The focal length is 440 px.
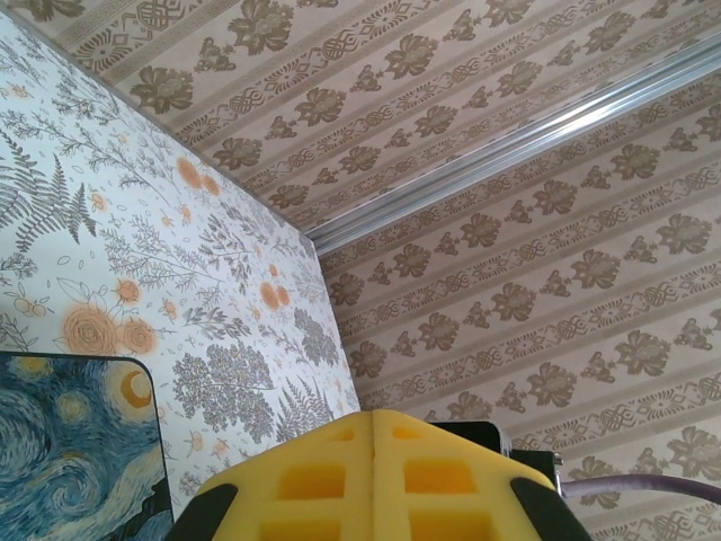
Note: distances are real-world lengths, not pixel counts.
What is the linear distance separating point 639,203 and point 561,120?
0.191 metres

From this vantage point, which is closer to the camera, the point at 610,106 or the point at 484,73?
the point at 484,73

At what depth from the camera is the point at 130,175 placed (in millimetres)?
418

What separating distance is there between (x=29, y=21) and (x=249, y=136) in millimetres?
260

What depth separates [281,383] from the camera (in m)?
0.518

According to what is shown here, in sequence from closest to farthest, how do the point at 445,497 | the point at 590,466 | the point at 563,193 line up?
the point at 445,497 → the point at 590,466 → the point at 563,193

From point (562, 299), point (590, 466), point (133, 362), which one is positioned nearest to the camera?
point (133, 362)

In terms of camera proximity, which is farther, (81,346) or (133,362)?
(81,346)

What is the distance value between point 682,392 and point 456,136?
50.9cm

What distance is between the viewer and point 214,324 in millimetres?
445

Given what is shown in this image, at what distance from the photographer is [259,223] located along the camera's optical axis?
2.132 feet

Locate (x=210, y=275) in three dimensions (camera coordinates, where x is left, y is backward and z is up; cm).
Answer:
(16.7, -47.4, -0.5)

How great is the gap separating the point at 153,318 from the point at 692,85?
875mm

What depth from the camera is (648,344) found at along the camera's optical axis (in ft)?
2.089

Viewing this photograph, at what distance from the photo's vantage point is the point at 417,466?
0.071 m

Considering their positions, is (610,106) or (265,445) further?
(610,106)

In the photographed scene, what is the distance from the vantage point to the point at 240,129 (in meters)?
0.590

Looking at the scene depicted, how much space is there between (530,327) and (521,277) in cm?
8.4

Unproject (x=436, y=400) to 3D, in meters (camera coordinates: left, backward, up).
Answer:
(-0.119, -0.723, -0.213)

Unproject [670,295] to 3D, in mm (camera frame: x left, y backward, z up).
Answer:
(-455, -645, -37)

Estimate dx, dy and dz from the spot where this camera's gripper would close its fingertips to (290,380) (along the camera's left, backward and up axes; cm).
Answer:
(9.3, -44.7, -10.0)

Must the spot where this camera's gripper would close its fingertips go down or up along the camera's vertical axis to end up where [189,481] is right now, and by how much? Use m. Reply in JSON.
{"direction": "down", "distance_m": 0.127}

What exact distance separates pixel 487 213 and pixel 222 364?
0.541m

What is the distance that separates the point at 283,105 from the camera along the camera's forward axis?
22.71 inches

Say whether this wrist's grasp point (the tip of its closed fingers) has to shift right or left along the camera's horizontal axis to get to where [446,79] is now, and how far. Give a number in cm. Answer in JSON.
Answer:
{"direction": "right", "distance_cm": 11.5}

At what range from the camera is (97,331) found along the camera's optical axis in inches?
12.34

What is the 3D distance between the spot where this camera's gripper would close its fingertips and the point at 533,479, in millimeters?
38
